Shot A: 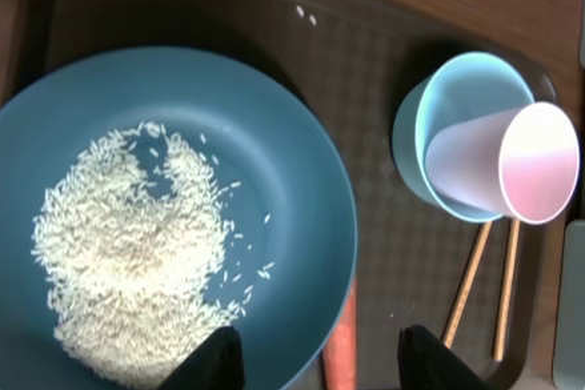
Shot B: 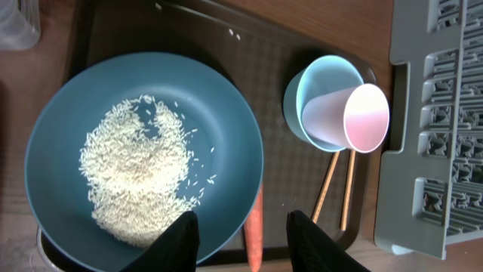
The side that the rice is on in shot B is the left.
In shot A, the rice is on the left.
